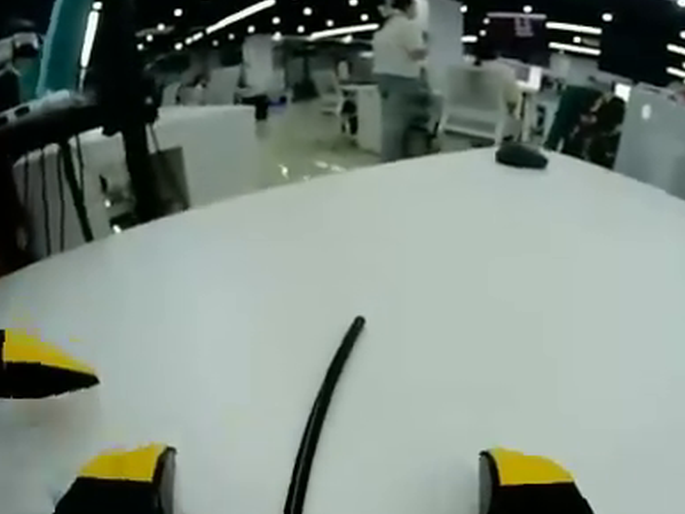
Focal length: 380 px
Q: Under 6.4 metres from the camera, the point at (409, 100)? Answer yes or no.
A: yes
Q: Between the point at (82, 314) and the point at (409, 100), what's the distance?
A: about 3.723 metres
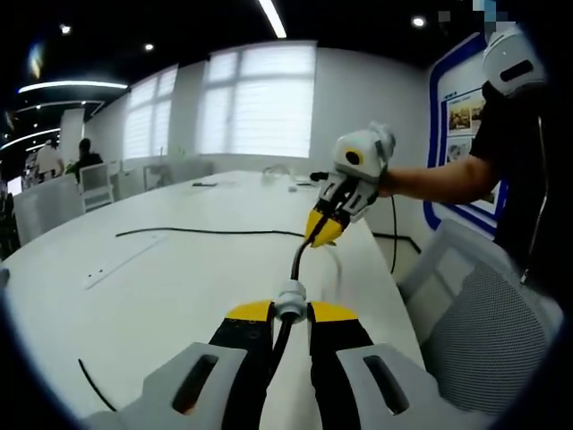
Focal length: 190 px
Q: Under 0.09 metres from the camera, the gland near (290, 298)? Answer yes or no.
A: no
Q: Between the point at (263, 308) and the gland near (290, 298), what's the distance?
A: about 0.022 metres
